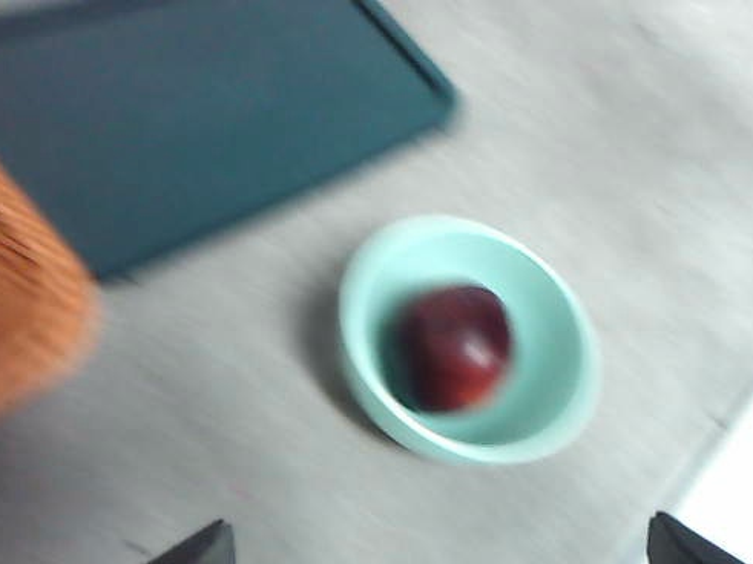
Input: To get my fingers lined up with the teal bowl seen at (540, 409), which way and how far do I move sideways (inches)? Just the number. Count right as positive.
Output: 2
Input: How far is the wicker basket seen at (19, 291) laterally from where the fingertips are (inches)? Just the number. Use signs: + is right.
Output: -6
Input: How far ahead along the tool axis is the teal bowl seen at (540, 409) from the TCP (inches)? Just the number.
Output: 8
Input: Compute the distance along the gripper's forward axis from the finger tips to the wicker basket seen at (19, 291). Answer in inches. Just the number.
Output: 5
